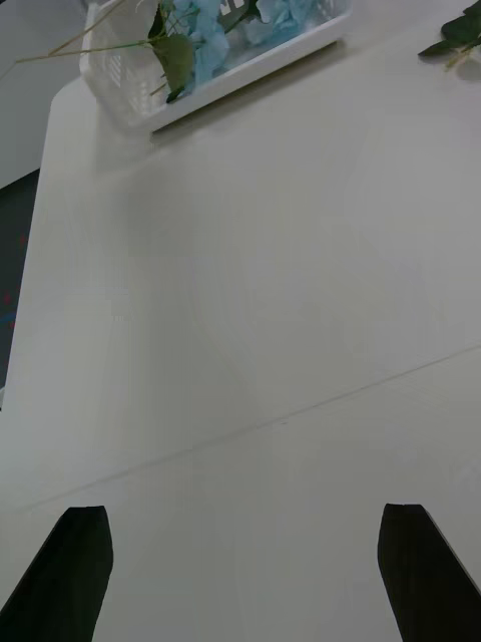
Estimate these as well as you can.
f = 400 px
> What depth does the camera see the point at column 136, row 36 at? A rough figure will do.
~67 cm.
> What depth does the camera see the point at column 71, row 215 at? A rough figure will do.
~57 cm.
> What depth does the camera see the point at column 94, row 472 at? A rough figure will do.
~33 cm.
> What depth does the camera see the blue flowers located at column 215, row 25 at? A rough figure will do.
~54 cm.
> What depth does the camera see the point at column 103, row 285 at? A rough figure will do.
~45 cm.
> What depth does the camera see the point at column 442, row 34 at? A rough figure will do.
~46 cm.
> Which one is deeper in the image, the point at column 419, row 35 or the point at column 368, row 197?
The point at column 419, row 35.
